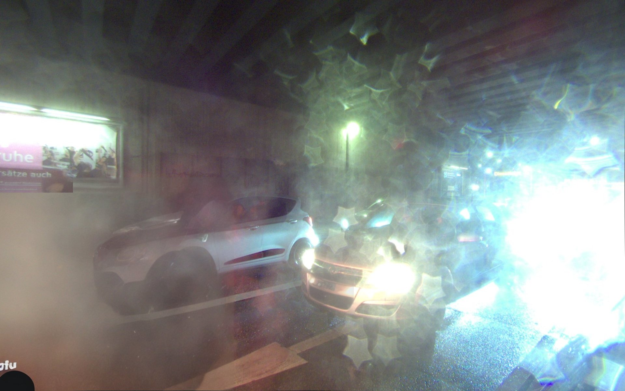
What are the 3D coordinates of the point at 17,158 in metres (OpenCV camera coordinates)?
(-7.31, -0.81, 8.12)

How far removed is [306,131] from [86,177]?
28.5 feet

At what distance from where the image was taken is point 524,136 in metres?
21.7

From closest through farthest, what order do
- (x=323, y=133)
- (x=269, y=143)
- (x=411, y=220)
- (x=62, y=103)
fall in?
(x=411, y=220), (x=62, y=103), (x=269, y=143), (x=323, y=133)

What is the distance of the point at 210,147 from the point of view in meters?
11.7

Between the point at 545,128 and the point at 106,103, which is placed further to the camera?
the point at 545,128

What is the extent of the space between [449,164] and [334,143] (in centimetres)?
1267

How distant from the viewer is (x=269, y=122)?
13.4 metres

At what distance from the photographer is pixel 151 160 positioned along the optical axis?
10384mm

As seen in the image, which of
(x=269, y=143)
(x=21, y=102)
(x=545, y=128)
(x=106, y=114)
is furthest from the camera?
(x=545, y=128)

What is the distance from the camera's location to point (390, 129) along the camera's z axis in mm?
20424

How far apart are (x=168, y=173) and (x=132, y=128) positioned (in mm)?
1676

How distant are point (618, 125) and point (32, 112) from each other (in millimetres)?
25945

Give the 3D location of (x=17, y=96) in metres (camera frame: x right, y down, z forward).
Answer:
(-7.36, -2.32, 8.19)

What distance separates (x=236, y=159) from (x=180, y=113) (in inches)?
99.8

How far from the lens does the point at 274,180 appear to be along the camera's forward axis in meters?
13.6

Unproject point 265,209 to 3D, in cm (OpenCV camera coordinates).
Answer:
(-79, 32, 589)

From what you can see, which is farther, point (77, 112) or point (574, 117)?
point (574, 117)

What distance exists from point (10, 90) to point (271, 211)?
24.9 feet

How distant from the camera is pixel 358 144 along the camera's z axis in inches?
679

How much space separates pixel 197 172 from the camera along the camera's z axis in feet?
37.3

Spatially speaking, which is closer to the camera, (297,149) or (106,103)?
(106,103)

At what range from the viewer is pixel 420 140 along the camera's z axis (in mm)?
22718
